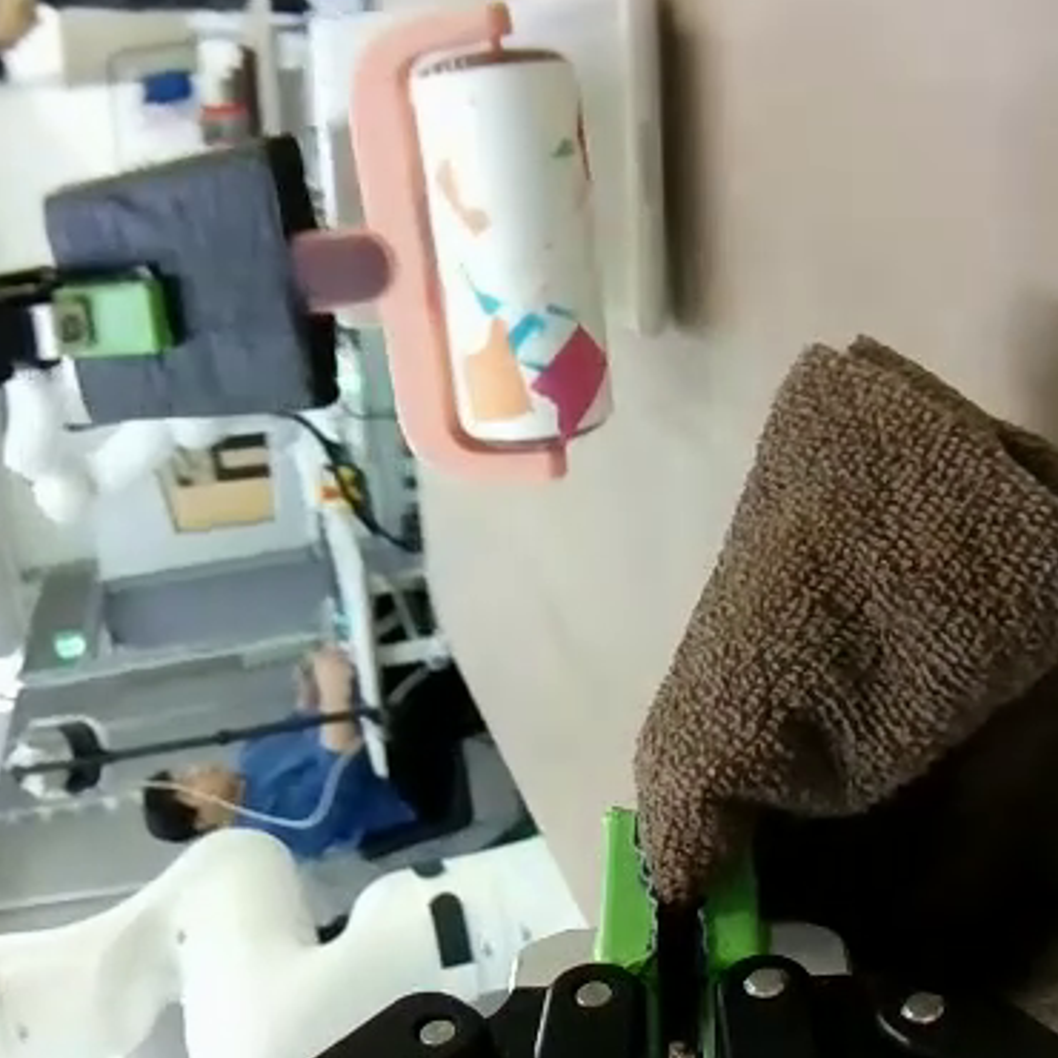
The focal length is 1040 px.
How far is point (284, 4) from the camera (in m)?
1.698
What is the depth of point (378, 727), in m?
2.363
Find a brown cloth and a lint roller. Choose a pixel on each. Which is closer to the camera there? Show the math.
Brown cloth: pixel (939, 687), depth ≈ 10.5 cm
Lint roller: pixel (470, 144), depth ≈ 24.5 cm
Comparison: 10.5 < 24.5
Answer: brown cloth
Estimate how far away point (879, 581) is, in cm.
10.8
